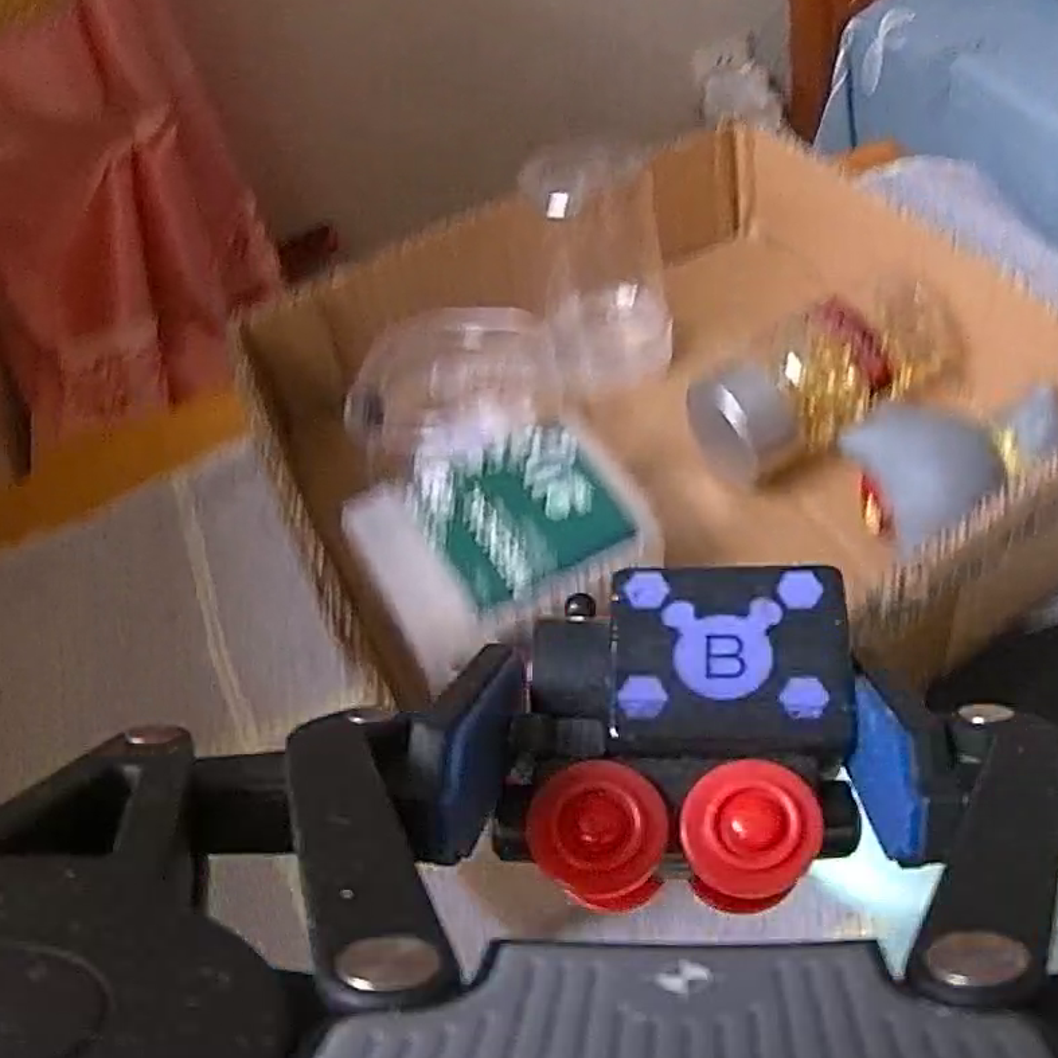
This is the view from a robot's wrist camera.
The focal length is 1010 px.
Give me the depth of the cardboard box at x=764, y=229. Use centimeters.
About 47.7 centimeters.
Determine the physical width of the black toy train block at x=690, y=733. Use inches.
About 1.8 inches across.
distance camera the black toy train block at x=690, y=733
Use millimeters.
128 millimeters from the camera.
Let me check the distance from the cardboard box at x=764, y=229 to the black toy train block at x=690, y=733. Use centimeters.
37.7 centimeters or so.
